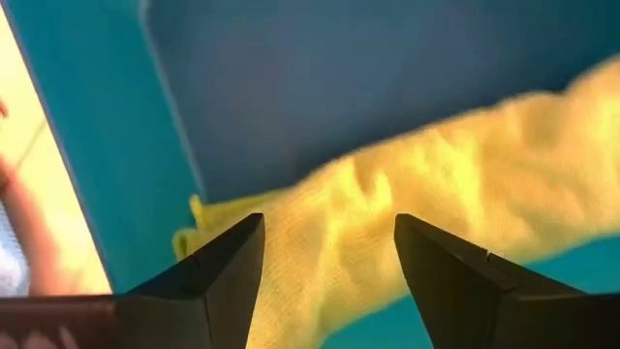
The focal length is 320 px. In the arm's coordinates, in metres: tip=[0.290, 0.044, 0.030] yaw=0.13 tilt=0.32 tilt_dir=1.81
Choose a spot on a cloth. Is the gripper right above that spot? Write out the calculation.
Cloth: at (502, 174)
Going straight down, the gripper lands at: (337, 219)
Gap right in the image ~ 0.066 m
Gap up in the image ~ 0.019 m
Image right, in the arm's axes = (cos(yaw), sin(yaw)) = (cos(0.13), sin(0.13)) = (0.992, 0.130)
Image up, in the arm's axes = (-sin(yaw), cos(yaw)) = (-0.130, 0.992)
Move = gap right * image right + gap up * image up = 0.066 * (0.992, 0.130) + 0.019 * (-0.130, 0.992) = (0.063, 0.027) m
Target = tip + move = (0.290, 0.044) + (0.063, 0.027) = (0.353, 0.071) m
Distance to move = sqrt(0.063**2 + 0.027**2) = 0.069 m
Lined up (within 0.02 m)? 0.069 >= 0.02, so no
